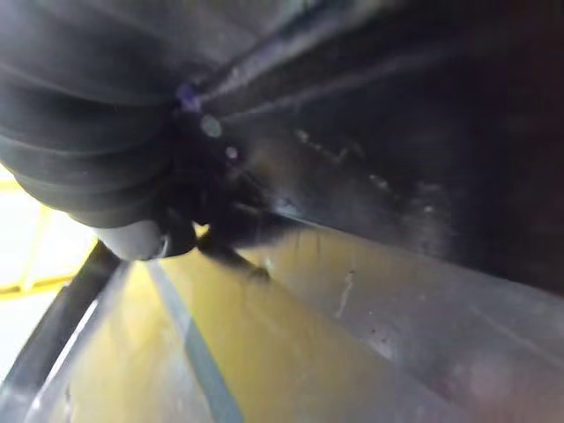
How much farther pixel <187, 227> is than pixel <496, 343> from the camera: 1.7 inches.
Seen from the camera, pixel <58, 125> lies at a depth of 3.2 inches.
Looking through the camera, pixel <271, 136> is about 3.7 inches away.
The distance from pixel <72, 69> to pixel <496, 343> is 6.5 inches.
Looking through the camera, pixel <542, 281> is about 3.7 inches away.
